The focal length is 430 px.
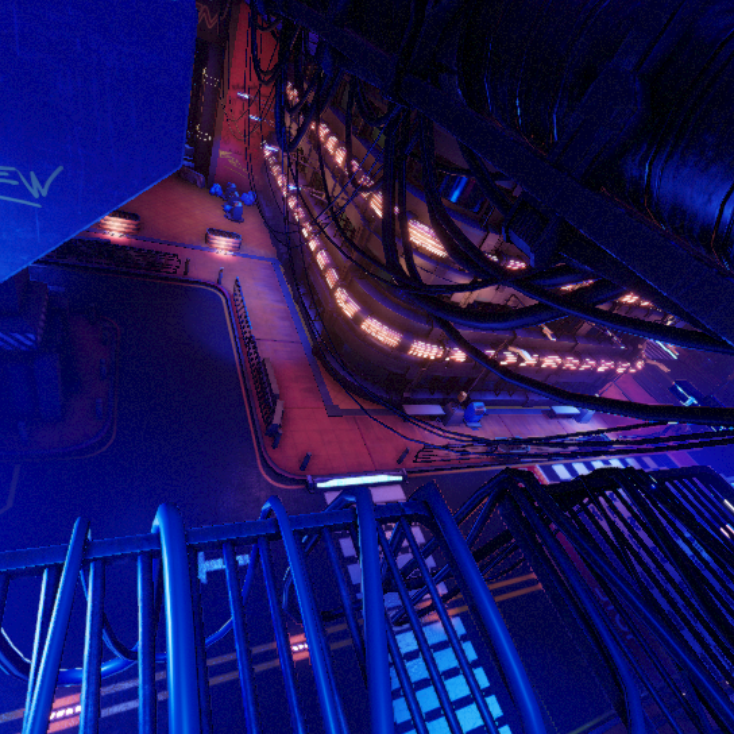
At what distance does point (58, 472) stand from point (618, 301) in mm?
25830

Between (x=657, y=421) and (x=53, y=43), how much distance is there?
10.2 meters

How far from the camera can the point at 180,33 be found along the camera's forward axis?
7809 mm

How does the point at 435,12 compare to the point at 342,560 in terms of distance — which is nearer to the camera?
the point at 435,12

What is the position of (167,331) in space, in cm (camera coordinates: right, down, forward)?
(-997, -173, 2141)

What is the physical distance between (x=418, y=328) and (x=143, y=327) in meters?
13.3

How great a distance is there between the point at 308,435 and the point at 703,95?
60.0ft

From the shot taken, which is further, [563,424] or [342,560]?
[563,424]

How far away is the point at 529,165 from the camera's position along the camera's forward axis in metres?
2.87

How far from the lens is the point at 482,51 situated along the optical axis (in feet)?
12.4

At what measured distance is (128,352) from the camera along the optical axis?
19394 millimetres

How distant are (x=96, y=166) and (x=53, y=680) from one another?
9.89 meters

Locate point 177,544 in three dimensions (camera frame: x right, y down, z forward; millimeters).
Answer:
(-808, 757, 1780)

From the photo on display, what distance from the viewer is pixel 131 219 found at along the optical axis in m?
25.9

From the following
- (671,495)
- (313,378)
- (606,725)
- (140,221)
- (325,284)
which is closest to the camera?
(671,495)

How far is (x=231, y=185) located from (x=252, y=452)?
25.2 metres

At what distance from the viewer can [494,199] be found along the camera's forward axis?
4.61m

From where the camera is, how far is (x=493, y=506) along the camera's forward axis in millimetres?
3064

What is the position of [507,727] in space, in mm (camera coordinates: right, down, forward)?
(4537, 11698, 13509)

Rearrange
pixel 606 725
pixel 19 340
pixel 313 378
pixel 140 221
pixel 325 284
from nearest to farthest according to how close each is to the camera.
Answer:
pixel 19 340 < pixel 606 725 < pixel 313 378 < pixel 325 284 < pixel 140 221

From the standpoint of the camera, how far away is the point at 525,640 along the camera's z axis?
16.1 meters

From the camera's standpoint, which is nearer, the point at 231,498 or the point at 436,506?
the point at 436,506

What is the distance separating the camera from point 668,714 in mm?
2185
